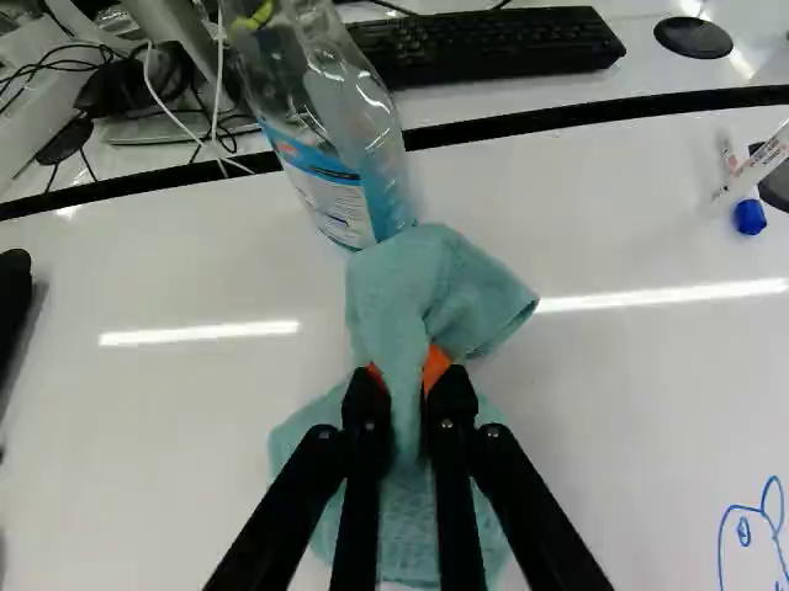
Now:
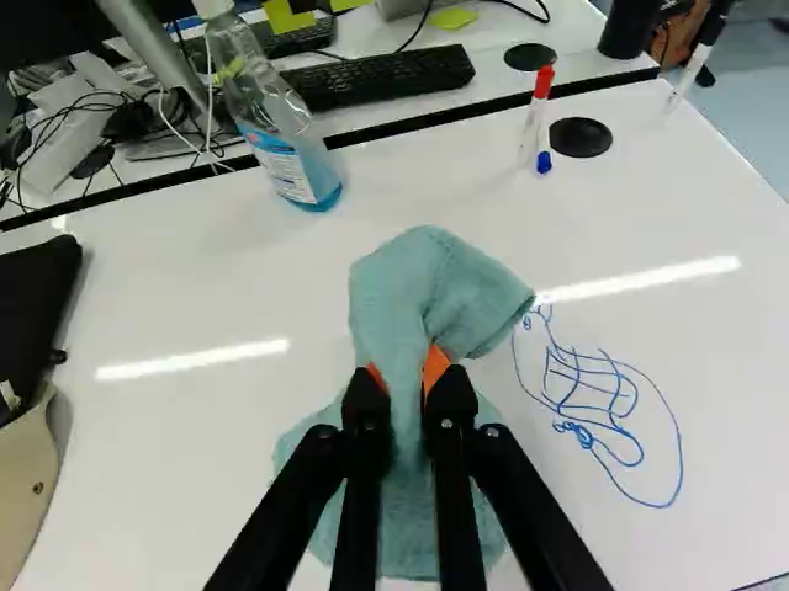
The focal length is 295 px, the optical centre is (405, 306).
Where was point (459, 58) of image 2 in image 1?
[593, 27]
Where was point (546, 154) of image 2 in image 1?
[756, 205]
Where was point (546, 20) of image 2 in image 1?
out of view
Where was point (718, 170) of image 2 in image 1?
out of view
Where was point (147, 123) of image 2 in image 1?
[130, 95]
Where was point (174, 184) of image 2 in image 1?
[168, 186]
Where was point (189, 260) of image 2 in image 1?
[176, 319]
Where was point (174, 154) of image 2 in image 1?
[169, 141]
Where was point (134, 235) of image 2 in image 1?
[105, 264]
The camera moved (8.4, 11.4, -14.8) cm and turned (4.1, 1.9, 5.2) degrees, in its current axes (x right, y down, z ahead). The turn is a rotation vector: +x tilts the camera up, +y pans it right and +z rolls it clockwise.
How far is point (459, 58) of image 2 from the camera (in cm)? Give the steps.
Same point in image 1: (593, 27)
Lens distortion: too large to triangulate
Depth ≈ 49.8 cm
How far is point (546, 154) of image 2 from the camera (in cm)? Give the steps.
Same point in image 1: (756, 205)
Lens distortion: too large to triangulate
Depth ≈ 39.5 cm
